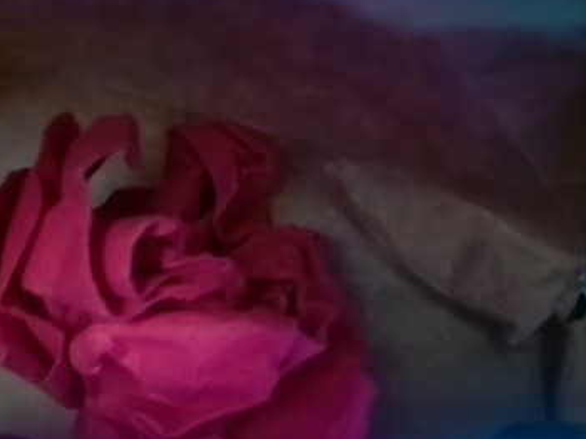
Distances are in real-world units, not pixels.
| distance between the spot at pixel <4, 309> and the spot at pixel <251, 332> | 0.03 m |
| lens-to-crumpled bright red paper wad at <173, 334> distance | 0.06 m |
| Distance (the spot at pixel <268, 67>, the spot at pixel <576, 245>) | 0.06 m |
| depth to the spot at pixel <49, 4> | 0.08 m |
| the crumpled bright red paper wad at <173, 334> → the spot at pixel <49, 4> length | 0.05 m |
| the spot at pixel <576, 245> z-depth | 0.09 m |
